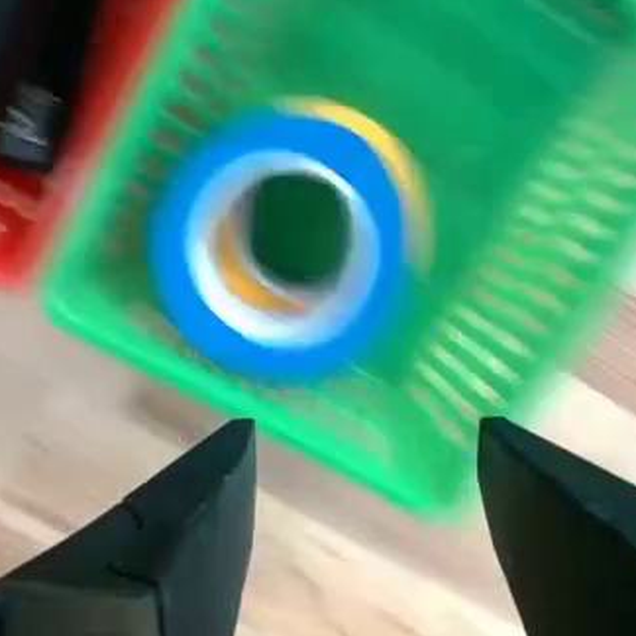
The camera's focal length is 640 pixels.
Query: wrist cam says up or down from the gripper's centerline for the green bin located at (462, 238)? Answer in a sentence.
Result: Shift up.
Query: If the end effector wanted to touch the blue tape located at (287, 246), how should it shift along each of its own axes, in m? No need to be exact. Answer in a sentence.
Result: That's 0.02 m left, 0.01 m up and 0.09 m forward.
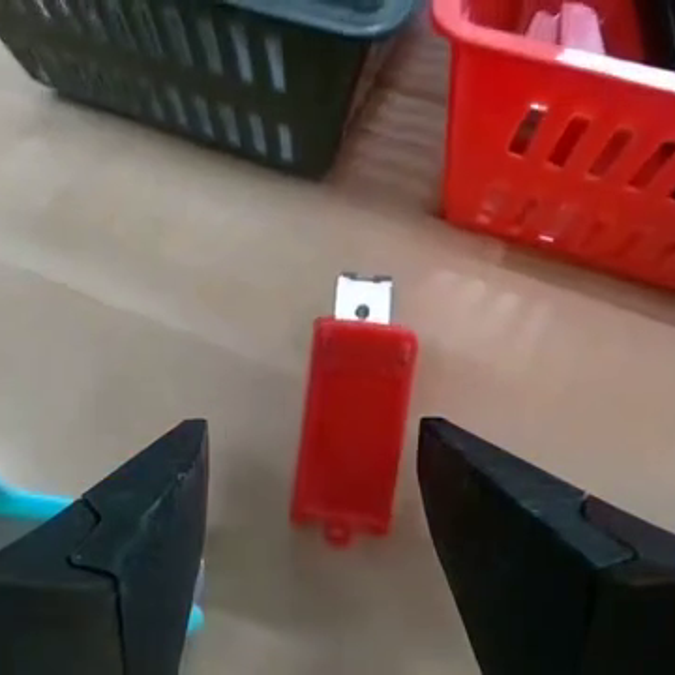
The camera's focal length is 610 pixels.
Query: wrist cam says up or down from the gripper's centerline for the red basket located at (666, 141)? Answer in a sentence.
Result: Shift up.
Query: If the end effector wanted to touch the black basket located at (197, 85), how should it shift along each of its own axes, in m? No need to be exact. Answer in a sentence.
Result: That's 0.02 m left, 0.06 m up and 0.05 m forward.
